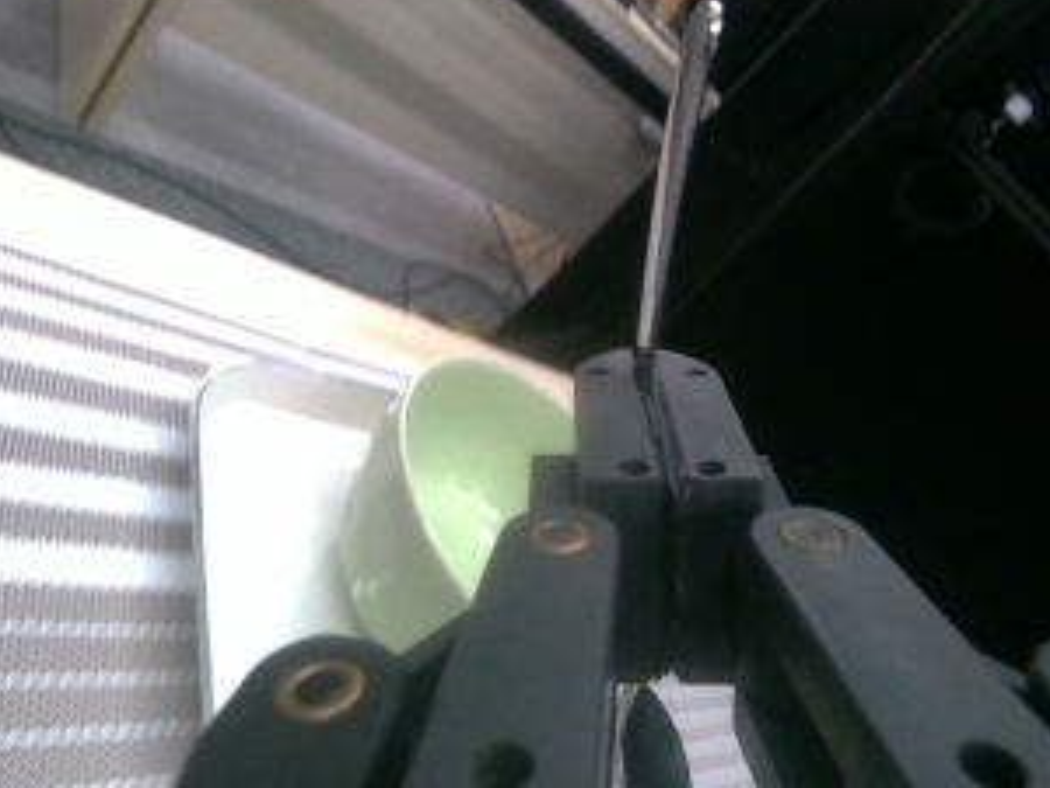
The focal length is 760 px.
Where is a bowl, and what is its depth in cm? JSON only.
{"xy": [435, 551], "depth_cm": 19.8}
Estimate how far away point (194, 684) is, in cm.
20.2
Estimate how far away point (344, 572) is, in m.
0.236
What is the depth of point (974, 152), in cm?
128.9
